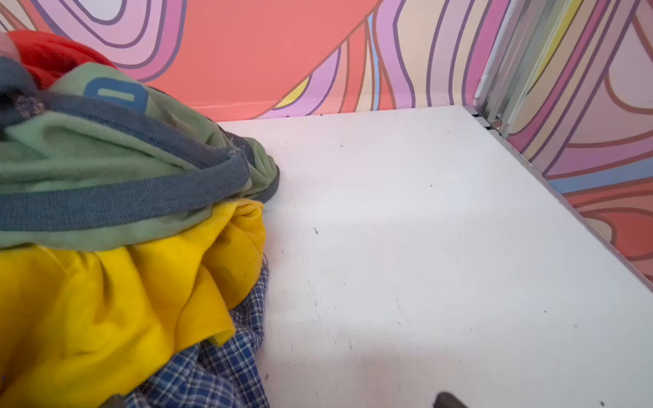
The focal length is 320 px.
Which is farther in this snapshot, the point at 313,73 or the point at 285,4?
the point at 313,73

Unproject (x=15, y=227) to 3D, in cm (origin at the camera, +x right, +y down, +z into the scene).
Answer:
(-10.9, 0.7, 9.5)

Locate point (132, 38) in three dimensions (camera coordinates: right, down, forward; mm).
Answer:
(-219, -174, 340)

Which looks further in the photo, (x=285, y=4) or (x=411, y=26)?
(x=411, y=26)

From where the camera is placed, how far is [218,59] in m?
0.37

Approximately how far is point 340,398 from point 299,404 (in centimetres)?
2.2

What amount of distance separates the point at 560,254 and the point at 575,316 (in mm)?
51

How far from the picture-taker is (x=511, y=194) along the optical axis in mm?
303

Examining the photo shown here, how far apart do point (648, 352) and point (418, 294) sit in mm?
121

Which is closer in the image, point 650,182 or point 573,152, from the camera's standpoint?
point 650,182

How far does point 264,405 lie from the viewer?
14.3 cm

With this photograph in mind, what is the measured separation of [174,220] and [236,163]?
0.154 feet

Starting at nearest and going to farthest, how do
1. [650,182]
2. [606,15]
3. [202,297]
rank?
1. [202,297]
2. [650,182]
3. [606,15]

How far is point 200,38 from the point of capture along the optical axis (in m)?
0.35

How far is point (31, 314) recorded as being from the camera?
0.312ft

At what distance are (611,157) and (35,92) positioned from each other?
0.43 m

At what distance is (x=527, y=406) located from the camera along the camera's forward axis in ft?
0.57

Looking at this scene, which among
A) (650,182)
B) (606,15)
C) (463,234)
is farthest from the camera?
(606,15)

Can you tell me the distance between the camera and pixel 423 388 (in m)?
0.17

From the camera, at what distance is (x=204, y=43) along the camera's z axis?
0.36m

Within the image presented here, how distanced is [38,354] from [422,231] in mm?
243

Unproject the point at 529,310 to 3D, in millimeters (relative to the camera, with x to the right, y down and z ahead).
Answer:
(124, 64, 218)

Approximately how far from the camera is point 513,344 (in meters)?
0.20
